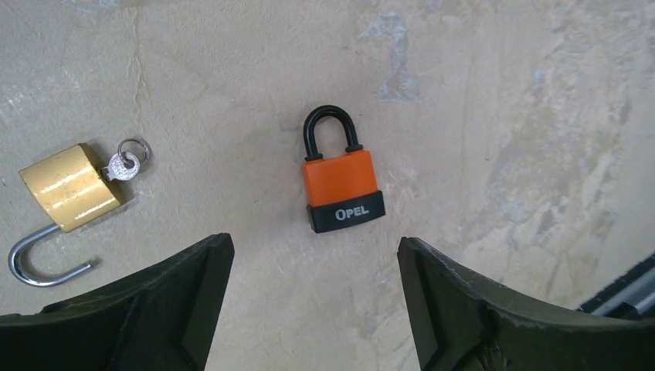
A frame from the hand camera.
(1) If a robot used the brass padlock at pixel (66, 179)'s position as its estimate of where the orange-and-black padlock at pixel (344, 195) is, which way would that estimate be off in the image, right or left?
Solution: left
(2) With x set to the orange-and-black padlock at pixel (344, 195)'s center column, would img[:, x:] contain the brass padlock at pixel (66, 179)'s center?
Solution: no
